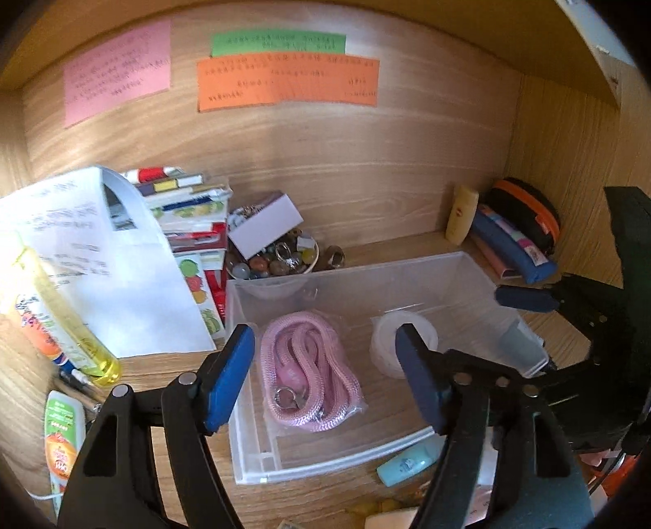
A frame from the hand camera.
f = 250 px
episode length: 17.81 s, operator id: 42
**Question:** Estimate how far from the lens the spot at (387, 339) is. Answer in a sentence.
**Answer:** From the lens, the spot at (387, 339) is about 0.220 m away.

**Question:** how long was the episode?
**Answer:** 17.81 s

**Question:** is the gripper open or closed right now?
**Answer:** it's open

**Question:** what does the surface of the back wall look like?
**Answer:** it has a light brown wood grain running across it.

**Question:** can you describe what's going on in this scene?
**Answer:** a robot's black grippers with blue tips are reaching into a wooden cubby full of small items. there's a clear plastic bin holding a coiled pink cord and a white roll, with papers, booklets, pouches and bottles around it. a few handwritten notes are stuck to the back wall.

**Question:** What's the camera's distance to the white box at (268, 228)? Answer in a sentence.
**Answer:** From the viewpoint of this photo, the white box at (268, 228) is 0.242 m away.

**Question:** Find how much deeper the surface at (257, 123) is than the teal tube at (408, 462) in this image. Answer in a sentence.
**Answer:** The distance from the camera to the surface at (257, 123) exceeds that to the teal tube at (408, 462) by 0.092 m.

